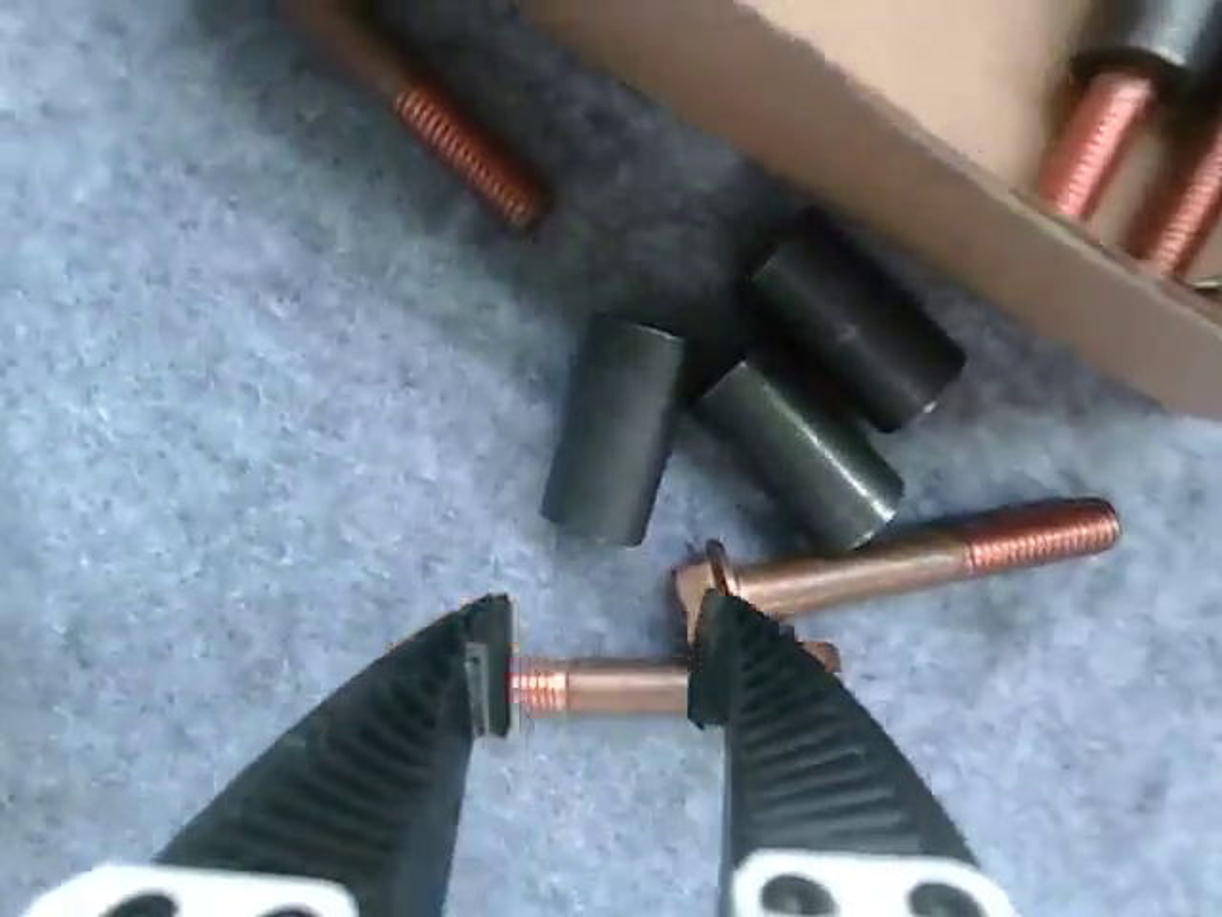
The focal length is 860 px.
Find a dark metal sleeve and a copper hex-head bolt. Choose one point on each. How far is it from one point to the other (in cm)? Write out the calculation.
Dark metal sleeve: pixel (625, 390), depth ~ 13.0 cm
Copper hex-head bolt: pixel (1058, 530), depth ~ 14.3 cm
Difference across the image ~ 7.5 cm
Depth difference = 14.3 - 13.0 = 1.3 cm
Distance = sqrt(difference across the image**2 + depth difference**2) = sqrt(7.5**2 + 1.3**2) = 7.6 cm
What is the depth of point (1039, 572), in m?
0.150
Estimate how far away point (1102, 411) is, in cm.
14.6
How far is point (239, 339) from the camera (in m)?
0.149
